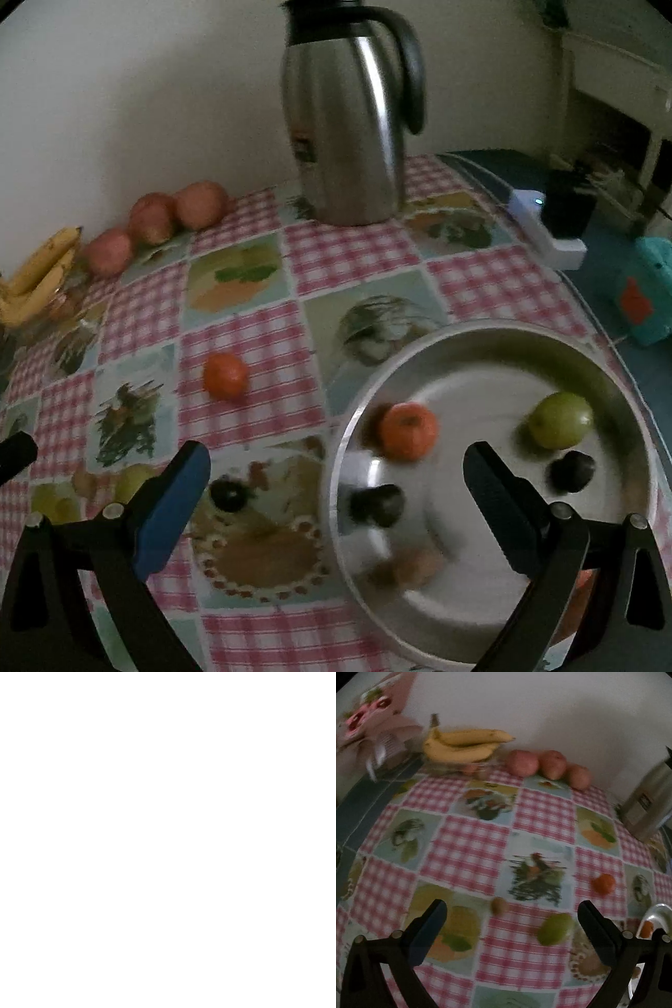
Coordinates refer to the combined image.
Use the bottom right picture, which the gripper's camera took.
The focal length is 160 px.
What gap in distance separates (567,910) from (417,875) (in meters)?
0.24

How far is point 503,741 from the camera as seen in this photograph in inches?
12.85

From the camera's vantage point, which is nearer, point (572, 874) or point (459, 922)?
point (459, 922)

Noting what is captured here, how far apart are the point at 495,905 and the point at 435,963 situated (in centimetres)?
12.1

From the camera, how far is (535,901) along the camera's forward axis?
0.21m

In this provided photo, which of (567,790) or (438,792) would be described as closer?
(438,792)

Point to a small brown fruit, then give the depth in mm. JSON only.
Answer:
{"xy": [498, 906], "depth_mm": 188}

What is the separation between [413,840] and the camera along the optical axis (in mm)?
249

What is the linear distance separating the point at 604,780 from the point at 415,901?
21.51 inches

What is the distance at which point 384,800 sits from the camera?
0.30 meters

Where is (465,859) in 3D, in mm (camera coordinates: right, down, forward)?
(-61, 30, 241)

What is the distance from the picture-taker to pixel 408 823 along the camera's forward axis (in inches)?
10.56

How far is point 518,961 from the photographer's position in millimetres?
164

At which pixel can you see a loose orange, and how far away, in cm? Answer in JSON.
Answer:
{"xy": [602, 884], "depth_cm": 21.2}

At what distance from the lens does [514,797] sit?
325mm

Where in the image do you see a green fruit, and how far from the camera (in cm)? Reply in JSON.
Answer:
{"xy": [556, 929], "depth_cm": 16.5}

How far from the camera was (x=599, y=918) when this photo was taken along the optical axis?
0.242 ft

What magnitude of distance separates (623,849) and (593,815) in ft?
0.35

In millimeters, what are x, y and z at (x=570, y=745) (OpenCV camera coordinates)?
(170, -257, 341)

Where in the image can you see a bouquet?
[365, 723]

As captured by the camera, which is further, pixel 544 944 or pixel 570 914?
pixel 570 914
